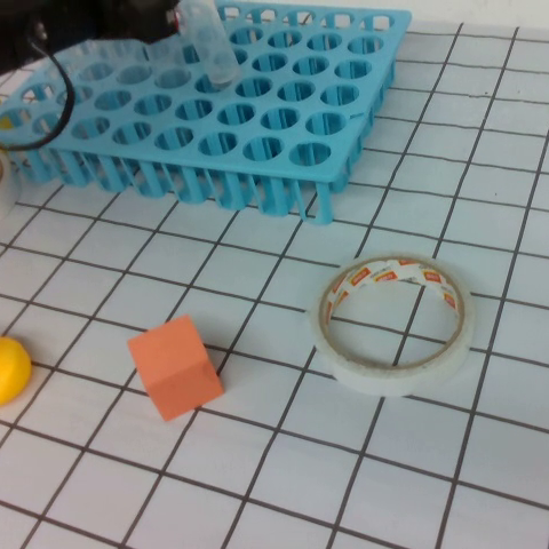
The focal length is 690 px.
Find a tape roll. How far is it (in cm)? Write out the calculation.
Pixel: (367, 376)
Edges: (311, 325), (474, 325)
Apparent size = 474 - 311 = 163 px
Actual size: about 9.2 cm
Depth = focal length * actual size / apparent size = 690 * 9.2 / 163 = 38.9 cm
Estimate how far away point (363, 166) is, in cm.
50.9
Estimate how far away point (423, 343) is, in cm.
40.1
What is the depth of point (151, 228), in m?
0.486
